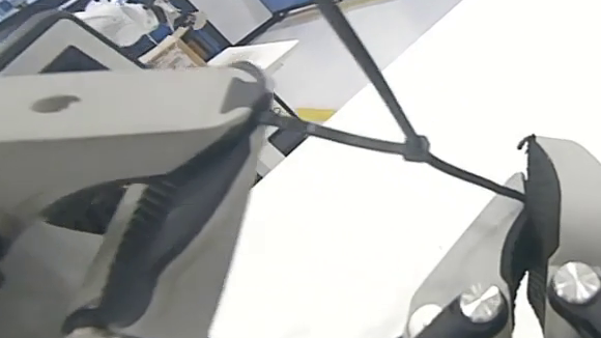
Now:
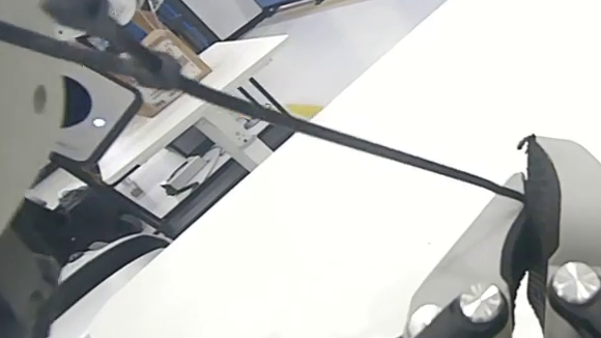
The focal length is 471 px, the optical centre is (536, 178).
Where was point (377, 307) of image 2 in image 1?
[390, 310]
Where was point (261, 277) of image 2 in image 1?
[276, 280]
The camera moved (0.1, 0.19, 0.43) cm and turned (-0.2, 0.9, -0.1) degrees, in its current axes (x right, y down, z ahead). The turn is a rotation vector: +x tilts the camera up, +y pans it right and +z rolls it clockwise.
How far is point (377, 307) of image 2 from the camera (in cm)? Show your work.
Match in image 1: (390, 310)
Lens distortion: small
Without the rotation = (390, 310) rotated by (0.2, -0.9, 0.1) degrees = (382, 309)
Disparity in x = 382 - 377 = 5 px, too small to triangulate
Estimated depth: about 27.1 cm
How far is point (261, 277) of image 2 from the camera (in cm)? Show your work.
Match in image 1: (276, 280)
Lens distortion: too large to triangulate
Estimated depth: about 34.9 cm
